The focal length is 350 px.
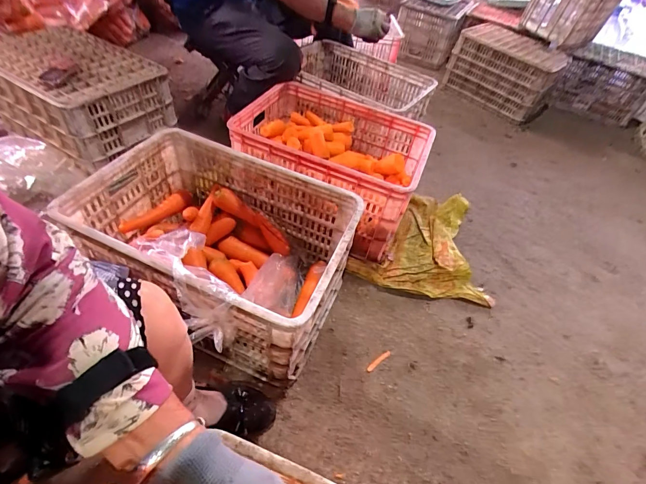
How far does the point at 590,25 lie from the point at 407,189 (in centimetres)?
192.2

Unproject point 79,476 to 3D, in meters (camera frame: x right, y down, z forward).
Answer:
(-0.422, 0.406, 0.602)

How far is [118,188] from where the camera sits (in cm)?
73.8

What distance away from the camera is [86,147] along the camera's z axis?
3.125 feet

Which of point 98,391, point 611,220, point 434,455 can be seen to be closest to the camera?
point 98,391

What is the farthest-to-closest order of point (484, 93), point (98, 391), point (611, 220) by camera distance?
point (484, 93), point (611, 220), point (98, 391)

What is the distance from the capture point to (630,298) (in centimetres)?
102.6

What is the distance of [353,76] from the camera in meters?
1.389

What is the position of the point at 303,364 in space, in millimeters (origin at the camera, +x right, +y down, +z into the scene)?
(-43, 275, 774)

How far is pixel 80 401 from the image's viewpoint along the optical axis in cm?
25.3

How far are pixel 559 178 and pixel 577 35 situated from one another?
1083 millimetres

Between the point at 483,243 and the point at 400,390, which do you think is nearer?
the point at 400,390

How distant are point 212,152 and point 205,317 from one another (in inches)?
16.08

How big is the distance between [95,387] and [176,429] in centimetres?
6.7

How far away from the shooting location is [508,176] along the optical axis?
54.01 inches

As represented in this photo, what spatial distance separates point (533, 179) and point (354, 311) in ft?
3.290

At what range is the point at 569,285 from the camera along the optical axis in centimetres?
102.3

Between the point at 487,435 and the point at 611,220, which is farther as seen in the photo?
the point at 611,220

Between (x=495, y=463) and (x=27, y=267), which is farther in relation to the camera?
(x=495, y=463)

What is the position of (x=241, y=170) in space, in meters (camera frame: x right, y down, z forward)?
(-0.192, -0.168, 0.816)

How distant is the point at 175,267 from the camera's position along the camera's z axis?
22.15 inches

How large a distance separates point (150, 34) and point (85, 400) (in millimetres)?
1985

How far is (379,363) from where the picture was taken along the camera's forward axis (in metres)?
0.803
